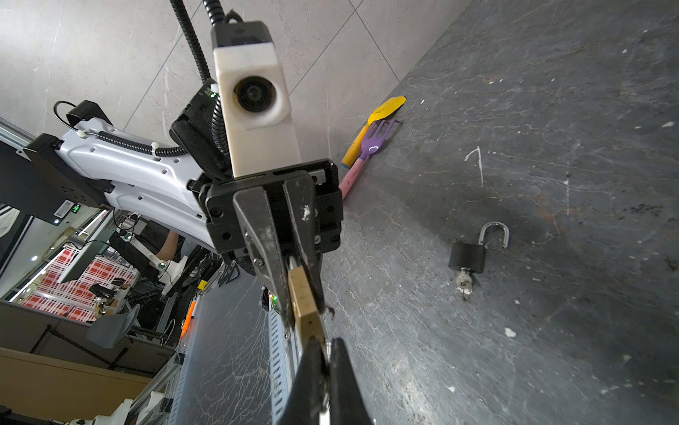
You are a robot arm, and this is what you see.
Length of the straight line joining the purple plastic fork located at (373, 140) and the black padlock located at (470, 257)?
about 328 mm
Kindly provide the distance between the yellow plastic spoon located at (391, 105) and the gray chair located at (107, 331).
about 3084 mm
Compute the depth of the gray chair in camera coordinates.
about 2260 mm
